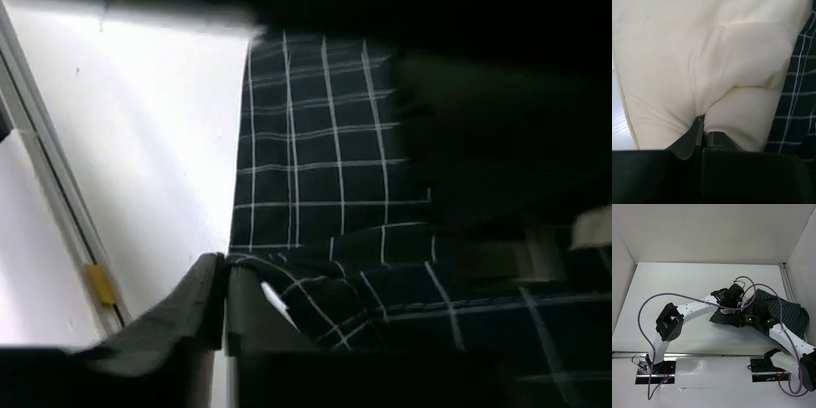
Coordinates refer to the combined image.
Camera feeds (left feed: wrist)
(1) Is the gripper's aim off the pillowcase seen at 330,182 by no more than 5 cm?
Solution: No.
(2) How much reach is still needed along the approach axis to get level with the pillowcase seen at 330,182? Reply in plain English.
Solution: The approach-axis offset between the TCP and the pillowcase seen at 330,182 is 4.0 in.
